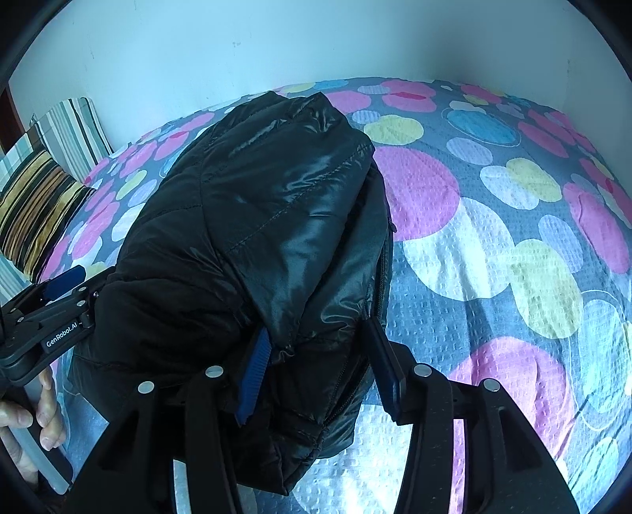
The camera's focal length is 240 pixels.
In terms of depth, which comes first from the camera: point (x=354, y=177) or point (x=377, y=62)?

Point (x=354, y=177)

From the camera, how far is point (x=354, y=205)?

138 mm

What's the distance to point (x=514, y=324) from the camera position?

142 mm

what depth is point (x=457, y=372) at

133 mm

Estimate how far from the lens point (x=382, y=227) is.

139 mm

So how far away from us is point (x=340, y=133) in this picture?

148 mm

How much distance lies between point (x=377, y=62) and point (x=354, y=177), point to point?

653 mm

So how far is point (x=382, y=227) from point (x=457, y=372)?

111 mm

